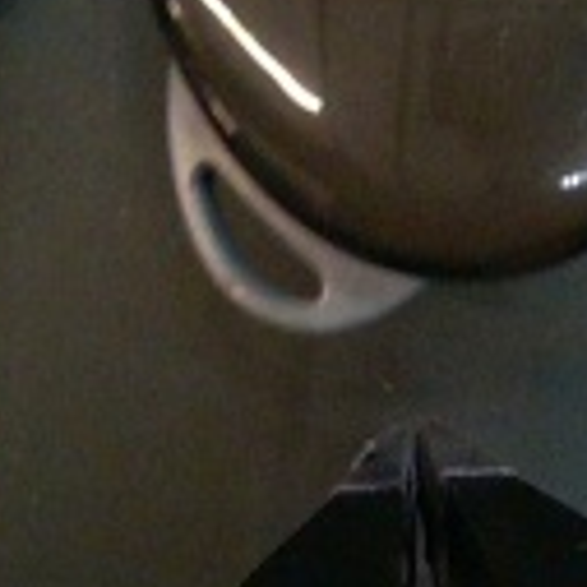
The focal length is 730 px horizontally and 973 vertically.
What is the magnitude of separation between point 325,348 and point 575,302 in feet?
0.219

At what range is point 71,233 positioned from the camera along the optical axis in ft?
0.703

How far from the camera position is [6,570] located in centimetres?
22.5

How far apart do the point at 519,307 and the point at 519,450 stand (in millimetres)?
29

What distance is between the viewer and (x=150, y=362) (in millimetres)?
210

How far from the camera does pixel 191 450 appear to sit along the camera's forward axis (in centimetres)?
20.8

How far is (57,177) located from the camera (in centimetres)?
21.5

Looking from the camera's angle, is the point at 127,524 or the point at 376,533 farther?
the point at 127,524

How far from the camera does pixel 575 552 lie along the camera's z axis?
86 millimetres

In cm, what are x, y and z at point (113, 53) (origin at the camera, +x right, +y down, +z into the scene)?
(-4.8, -4.9, 20.9)

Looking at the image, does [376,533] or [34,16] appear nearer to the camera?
[376,533]

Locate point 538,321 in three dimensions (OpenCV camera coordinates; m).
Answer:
(0.064, 0.005, 0.184)

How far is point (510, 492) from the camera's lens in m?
0.104

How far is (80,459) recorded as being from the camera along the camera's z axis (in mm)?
217

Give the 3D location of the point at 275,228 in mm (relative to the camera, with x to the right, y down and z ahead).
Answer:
(-5, -13, 200)

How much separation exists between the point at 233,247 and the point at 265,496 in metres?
0.053

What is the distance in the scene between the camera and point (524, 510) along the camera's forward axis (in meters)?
0.099

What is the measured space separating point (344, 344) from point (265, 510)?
42 mm

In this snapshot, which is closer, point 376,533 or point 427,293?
point 376,533

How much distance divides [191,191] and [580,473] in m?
0.119

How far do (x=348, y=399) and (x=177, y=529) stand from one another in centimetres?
5.8
